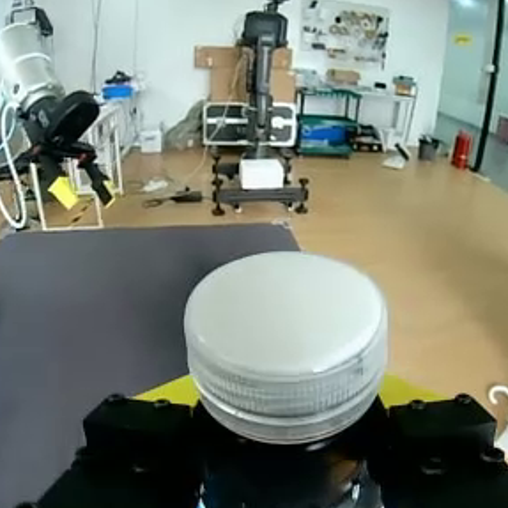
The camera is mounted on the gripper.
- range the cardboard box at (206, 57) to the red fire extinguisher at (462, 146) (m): 3.108
